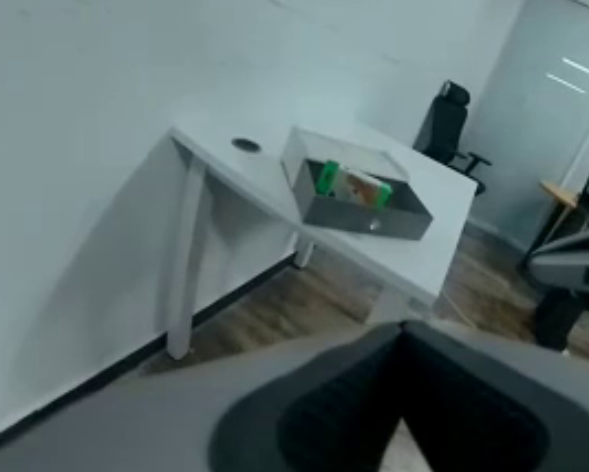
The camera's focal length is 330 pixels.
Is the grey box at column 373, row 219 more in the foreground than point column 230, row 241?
yes

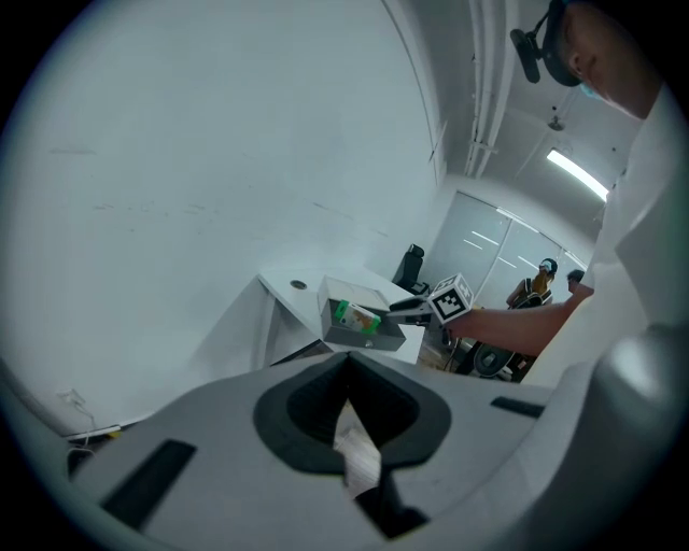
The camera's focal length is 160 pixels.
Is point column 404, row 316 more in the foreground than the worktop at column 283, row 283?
yes

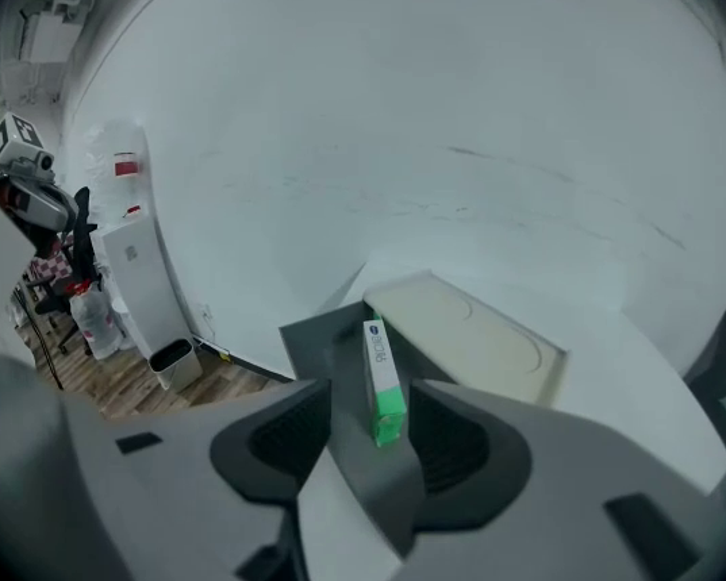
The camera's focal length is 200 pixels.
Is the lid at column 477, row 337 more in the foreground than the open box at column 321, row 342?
yes

